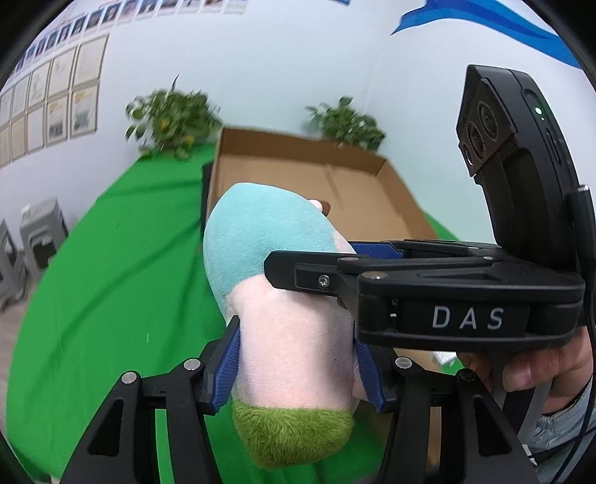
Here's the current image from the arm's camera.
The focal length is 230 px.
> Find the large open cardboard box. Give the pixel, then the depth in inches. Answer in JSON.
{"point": [335, 185], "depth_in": 22.5}
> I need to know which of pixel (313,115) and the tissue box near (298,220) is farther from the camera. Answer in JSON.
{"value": null}
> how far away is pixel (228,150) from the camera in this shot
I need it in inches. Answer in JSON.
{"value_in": 20.8}
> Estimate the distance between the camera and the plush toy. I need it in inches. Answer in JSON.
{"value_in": 5.4}
